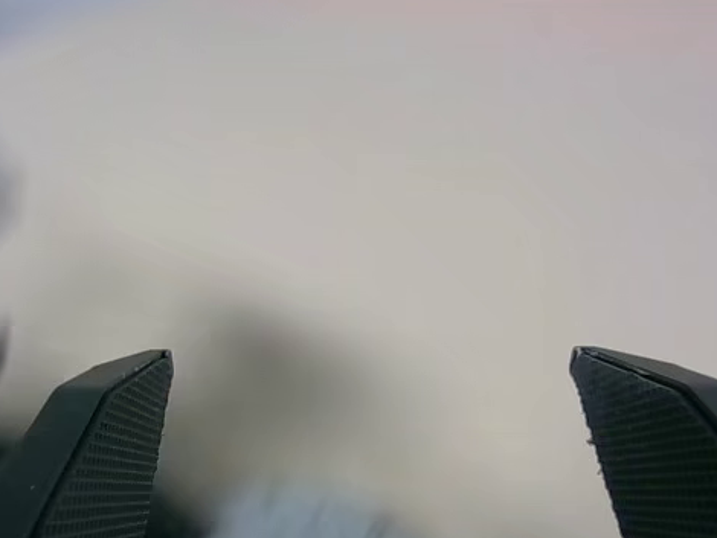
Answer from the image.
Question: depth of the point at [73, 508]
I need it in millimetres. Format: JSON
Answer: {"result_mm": 61}

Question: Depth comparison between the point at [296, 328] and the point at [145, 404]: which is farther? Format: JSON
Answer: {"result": "point at [296, 328]"}

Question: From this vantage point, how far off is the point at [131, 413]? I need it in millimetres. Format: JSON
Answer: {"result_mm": 81}

